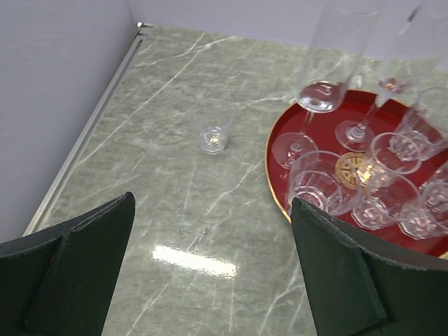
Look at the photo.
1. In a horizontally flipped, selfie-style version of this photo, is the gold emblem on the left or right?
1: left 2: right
1: left
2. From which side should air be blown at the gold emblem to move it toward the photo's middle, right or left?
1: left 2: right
2: right
